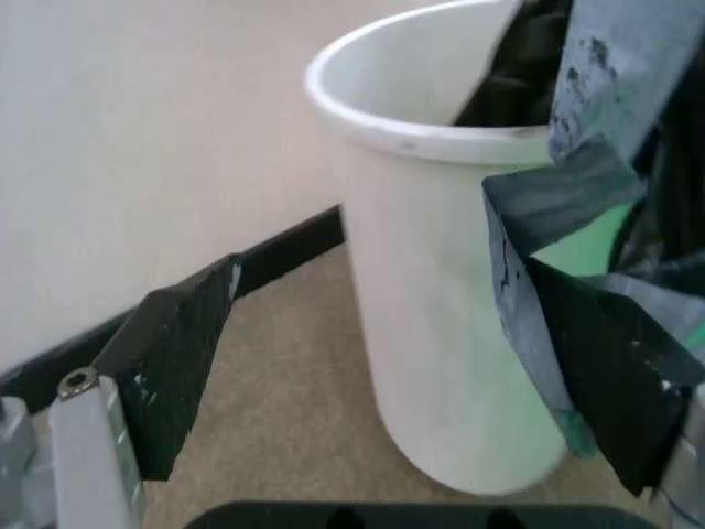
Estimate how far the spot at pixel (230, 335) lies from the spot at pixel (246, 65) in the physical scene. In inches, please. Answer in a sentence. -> The distance separating the spot at pixel (246, 65) and the spot at pixel (230, 335) is roughly 10.2 in.
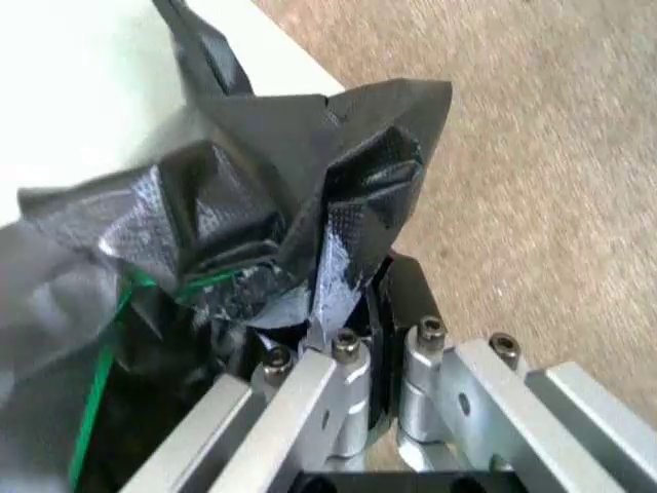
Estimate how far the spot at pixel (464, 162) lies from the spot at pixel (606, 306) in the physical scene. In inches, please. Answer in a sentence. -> The distance separating the spot at pixel (606, 306) and the spot at pixel (464, 162) is roughly 5.7 in.
